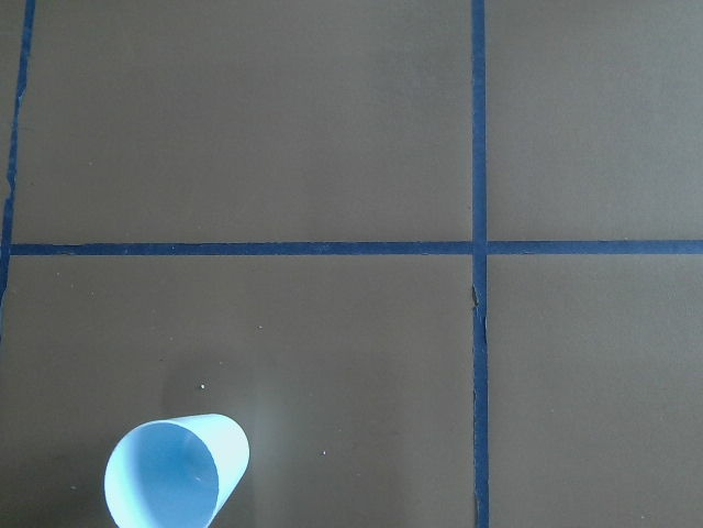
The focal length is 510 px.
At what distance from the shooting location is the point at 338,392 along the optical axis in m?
0.389

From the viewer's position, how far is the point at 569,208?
38.2 cm

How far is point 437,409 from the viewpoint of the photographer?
37.8cm

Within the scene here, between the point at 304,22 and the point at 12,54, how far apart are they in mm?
271

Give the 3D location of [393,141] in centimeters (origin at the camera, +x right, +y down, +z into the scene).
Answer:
(3.3, -9.6, 40.4)

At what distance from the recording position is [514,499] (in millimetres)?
365

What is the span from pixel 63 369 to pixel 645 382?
45.2 cm

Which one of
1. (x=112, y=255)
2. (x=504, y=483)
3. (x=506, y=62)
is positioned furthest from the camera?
(x=112, y=255)

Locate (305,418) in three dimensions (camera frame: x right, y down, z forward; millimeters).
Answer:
(-36, 120, 390)

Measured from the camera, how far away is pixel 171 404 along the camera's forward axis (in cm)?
40.5

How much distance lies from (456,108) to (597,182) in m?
0.120

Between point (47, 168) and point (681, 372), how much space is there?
1.740ft

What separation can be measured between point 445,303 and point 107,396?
0.926ft

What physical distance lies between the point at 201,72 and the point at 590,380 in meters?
0.394

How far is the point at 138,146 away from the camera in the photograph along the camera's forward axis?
43.2 centimetres

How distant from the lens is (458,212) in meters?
0.392

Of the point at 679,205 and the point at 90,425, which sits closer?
the point at 679,205

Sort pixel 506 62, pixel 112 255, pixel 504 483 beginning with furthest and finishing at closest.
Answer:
pixel 112 255, pixel 506 62, pixel 504 483

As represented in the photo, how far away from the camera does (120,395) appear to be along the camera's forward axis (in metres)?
0.411

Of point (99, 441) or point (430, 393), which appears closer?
point (430, 393)

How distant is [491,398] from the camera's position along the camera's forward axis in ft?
1.228

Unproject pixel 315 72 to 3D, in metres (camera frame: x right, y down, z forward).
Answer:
(-0.031, -0.157, 0.419)

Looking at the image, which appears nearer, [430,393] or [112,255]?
[430,393]
